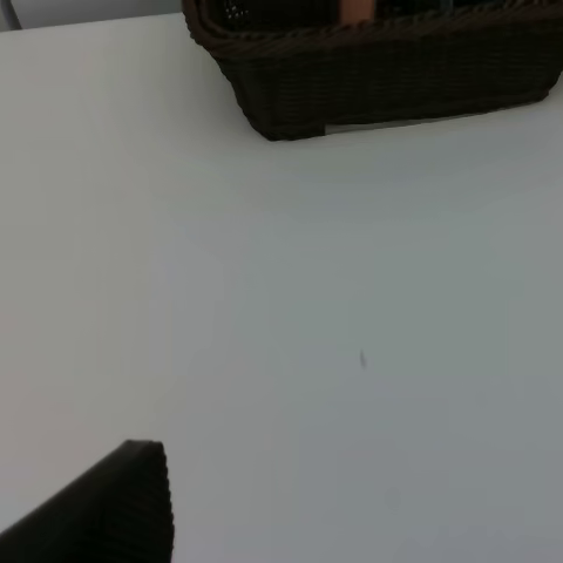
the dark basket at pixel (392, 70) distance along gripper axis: 395 mm.
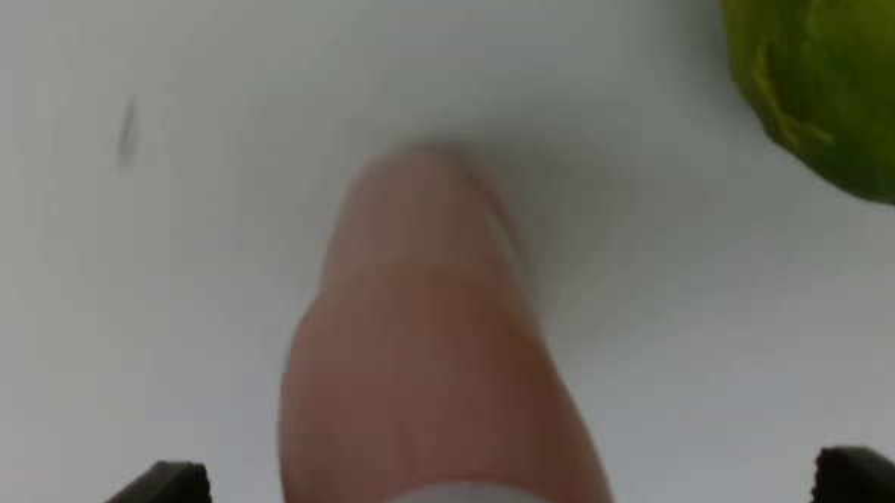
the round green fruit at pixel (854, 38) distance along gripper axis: 18 mm.
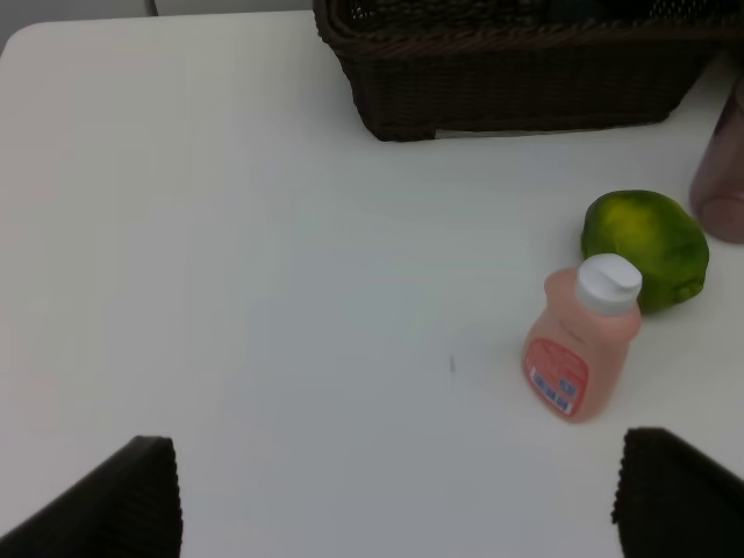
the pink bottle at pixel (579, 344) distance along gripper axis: 201 mm.
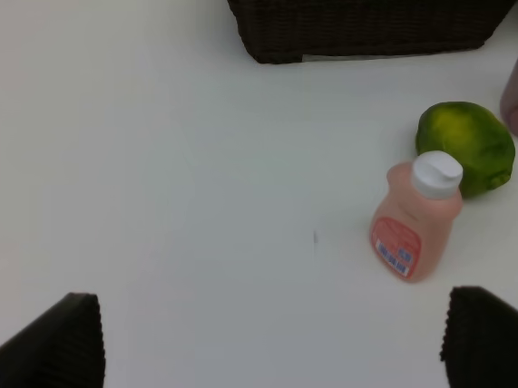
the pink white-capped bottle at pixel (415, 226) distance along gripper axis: 201 mm.
